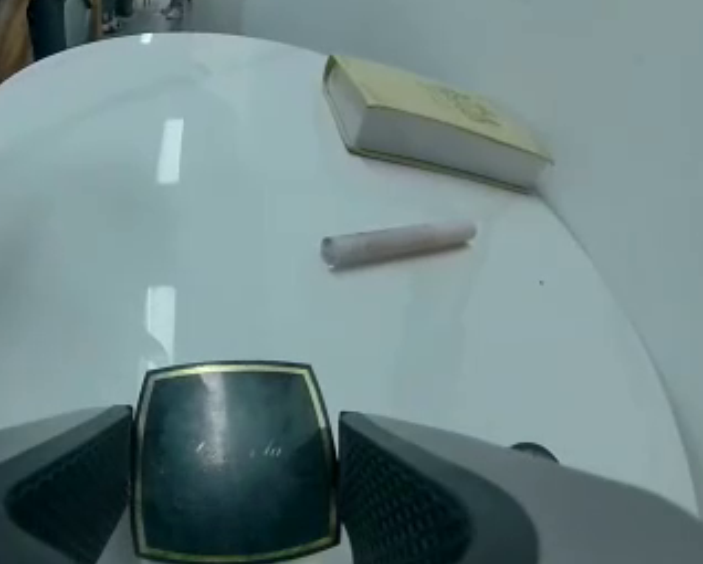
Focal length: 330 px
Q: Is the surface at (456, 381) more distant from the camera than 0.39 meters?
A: Nope
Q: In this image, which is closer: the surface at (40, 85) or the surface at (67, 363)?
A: The surface at (67, 363)
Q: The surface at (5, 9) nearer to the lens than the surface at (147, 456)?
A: Nope
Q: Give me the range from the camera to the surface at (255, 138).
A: 0.253 meters
